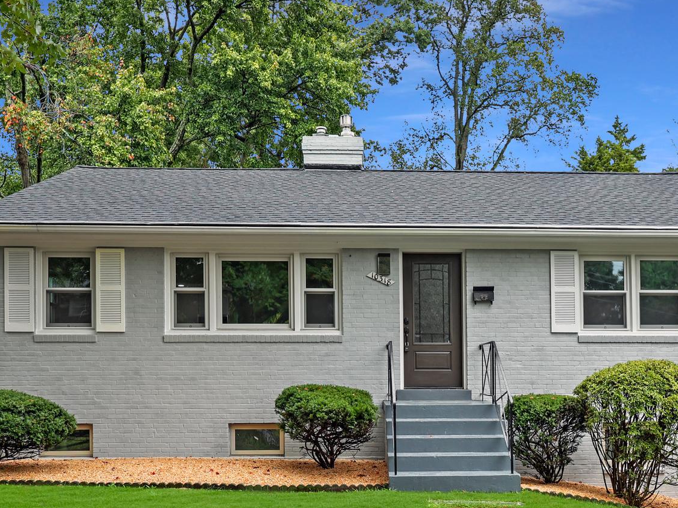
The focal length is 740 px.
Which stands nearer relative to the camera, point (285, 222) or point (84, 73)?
point (285, 222)

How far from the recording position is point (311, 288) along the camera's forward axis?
1151cm

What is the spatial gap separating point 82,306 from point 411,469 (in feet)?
18.5

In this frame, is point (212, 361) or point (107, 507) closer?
point (107, 507)

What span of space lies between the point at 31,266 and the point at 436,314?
20.3 feet

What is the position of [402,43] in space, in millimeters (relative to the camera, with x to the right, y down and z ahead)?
(2364, -7667, 26980)

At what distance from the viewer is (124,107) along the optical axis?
67.0 feet

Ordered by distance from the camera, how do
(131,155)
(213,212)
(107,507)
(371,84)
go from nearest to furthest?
(107,507) < (213,212) < (131,155) < (371,84)

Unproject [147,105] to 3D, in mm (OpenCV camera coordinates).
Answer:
(-5050, -3924, 20002)

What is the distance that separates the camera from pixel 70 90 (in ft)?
68.4

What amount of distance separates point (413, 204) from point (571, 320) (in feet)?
10.4

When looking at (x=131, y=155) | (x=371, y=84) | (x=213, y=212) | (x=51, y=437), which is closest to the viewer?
(x=51, y=437)

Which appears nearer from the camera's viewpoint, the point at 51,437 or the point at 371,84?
the point at 51,437

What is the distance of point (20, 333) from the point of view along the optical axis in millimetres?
11289

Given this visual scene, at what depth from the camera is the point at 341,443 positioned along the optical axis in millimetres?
10117

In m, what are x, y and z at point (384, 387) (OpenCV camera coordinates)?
(0.70, 2.05, 11.22)

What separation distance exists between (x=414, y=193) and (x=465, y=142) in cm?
1479

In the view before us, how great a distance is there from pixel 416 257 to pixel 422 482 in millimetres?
3781

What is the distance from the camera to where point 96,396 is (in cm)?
1123

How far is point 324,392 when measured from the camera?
33.2 feet

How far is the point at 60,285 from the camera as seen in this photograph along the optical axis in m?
11.5

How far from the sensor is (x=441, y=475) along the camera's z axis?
9.14 metres

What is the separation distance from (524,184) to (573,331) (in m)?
3.51
